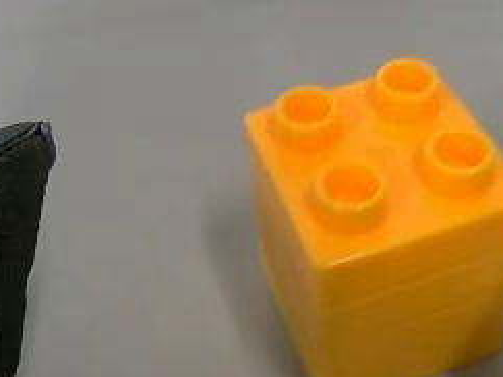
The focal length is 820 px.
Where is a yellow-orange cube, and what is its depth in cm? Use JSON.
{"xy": [390, 230], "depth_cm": 10.8}
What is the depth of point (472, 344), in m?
0.127
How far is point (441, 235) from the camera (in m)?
0.109
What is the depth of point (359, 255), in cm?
10.6
